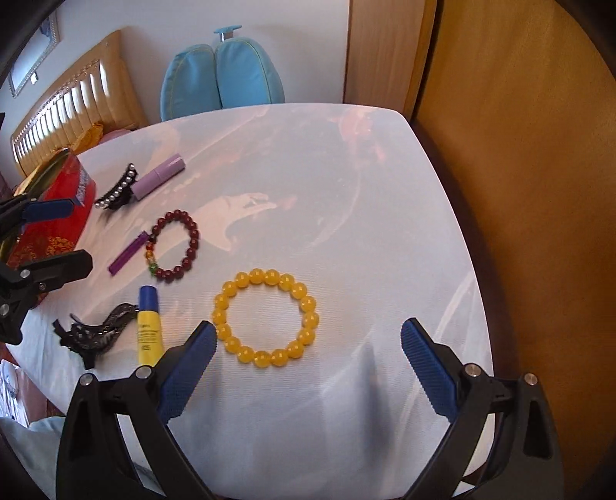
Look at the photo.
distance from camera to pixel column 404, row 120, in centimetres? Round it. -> 31
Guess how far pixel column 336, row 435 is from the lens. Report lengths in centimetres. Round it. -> 12
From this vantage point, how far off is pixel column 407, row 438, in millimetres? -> 116
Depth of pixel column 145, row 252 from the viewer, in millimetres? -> 185
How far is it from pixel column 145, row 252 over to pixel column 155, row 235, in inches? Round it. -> 1
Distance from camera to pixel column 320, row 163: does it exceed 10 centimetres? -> Yes.
